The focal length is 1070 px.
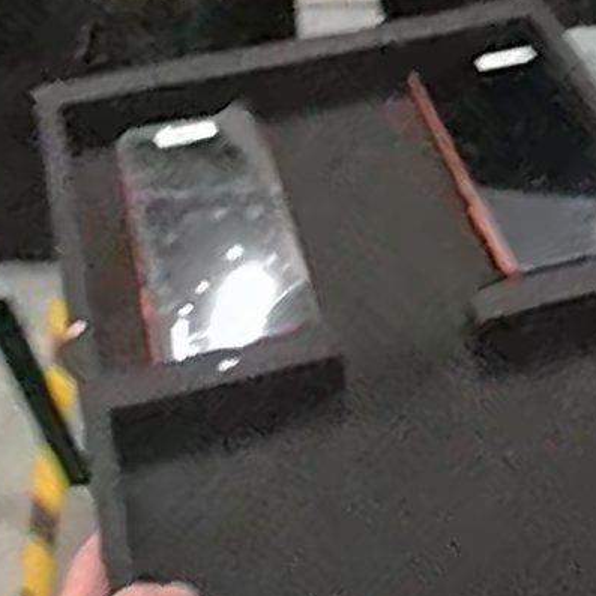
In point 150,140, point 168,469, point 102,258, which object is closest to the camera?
point 168,469

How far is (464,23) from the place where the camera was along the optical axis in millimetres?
637

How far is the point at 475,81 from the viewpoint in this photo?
0.620 m

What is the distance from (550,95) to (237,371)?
0.258 metres

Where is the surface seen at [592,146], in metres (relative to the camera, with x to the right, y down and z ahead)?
(0.160, -0.082, 0.576)

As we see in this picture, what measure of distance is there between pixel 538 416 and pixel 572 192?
0.140 metres

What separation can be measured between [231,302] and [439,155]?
0.145 m

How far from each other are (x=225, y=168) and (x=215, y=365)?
0.142 meters

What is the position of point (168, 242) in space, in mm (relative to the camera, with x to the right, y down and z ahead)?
(-64, -27, 542)

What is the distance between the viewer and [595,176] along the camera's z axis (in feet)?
1.837

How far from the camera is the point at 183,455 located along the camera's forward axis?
0.471 m

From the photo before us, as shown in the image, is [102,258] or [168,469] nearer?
[168,469]

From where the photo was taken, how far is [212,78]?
0.609 metres

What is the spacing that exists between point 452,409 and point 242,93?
0.763ft

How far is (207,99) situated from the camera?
608mm

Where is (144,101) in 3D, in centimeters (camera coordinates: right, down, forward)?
(-8.3, -10.7, 60.2)

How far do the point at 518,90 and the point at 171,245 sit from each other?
222 millimetres

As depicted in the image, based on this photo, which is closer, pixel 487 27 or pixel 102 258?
pixel 102 258

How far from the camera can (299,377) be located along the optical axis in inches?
18.95

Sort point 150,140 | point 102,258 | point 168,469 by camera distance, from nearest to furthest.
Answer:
1. point 168,469
2. point 102,258
3. point 150,140

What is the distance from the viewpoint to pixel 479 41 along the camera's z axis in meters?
0.631

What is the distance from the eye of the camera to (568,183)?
1.837 feet
